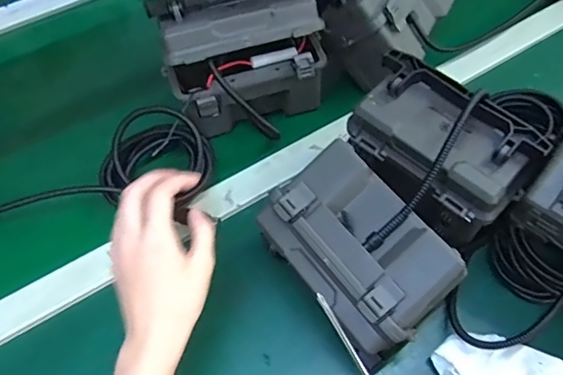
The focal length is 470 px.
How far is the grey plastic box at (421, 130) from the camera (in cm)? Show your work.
Endpoints: (361, 101), (513, 199)
True size ≈ 17.8 cm
Size in the image = √((513 - 361)² + (199 - 101)²) = 181 px
Depth = focal length · true size / size in the image = 470 · 17.8 / 181 = 46.2 cm
